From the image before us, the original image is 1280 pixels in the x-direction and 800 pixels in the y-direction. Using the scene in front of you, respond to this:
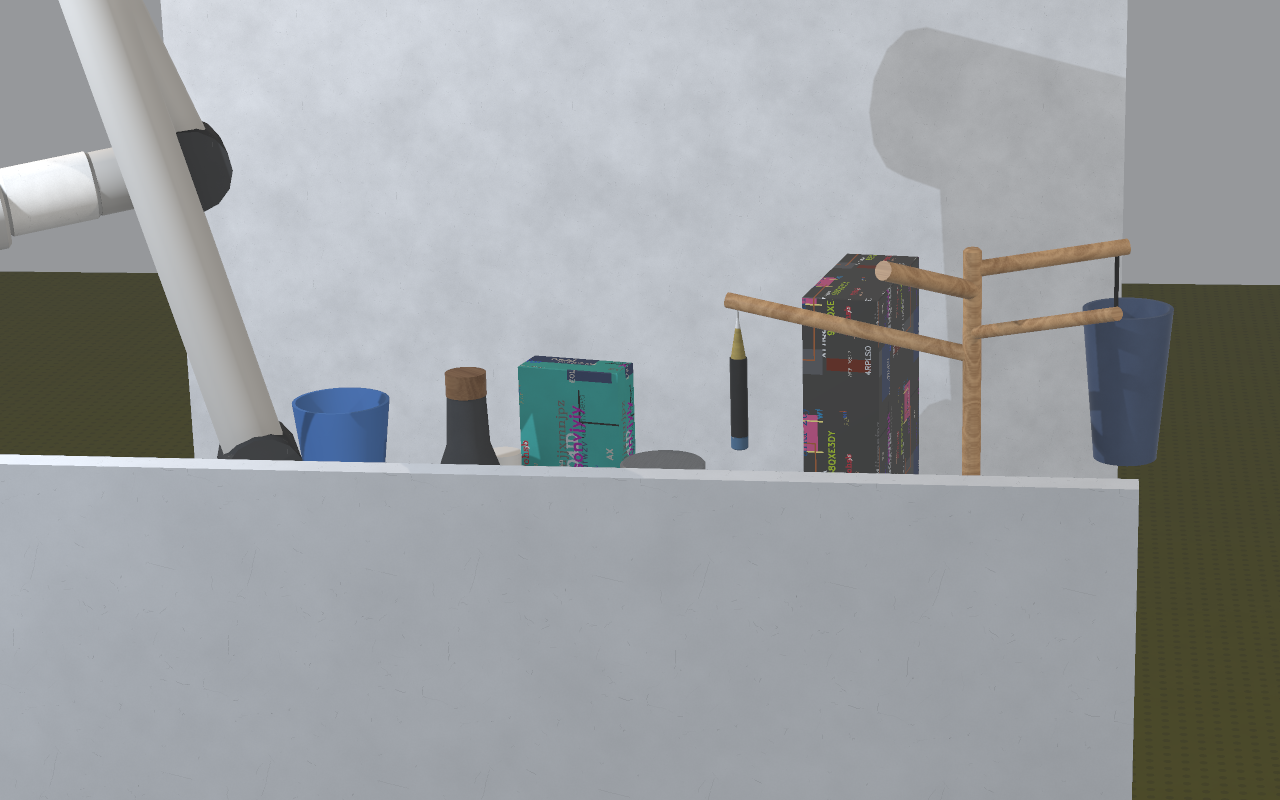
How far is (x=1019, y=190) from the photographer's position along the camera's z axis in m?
2.620

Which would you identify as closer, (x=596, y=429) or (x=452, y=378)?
(x=452, y=378)

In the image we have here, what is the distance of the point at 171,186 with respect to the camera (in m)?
2.022

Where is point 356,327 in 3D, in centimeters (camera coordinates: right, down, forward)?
(-28.2, -7.2, 276.3)

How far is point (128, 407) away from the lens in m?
5.856

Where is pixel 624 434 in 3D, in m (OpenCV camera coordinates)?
(-0.013, 0.029, 2.304)

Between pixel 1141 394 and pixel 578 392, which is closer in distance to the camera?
pixel 1141 394

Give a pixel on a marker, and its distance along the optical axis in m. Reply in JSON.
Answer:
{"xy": [739, 393], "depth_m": 2.066}

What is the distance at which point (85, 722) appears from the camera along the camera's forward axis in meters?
1.758

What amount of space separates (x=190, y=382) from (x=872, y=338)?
3.319 ft

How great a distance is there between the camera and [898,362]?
2.338 m

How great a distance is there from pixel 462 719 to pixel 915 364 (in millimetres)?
807

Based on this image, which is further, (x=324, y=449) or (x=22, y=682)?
(x=324, y=449)

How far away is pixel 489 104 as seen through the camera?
105.44 inches

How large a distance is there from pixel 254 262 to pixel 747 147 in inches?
20.07

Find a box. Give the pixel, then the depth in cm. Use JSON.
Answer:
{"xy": [861, 374], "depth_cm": 227.0}

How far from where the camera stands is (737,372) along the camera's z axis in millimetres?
2062

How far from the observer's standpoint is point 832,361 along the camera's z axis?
2.274 meters

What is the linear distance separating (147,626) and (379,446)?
66.9 centimetres
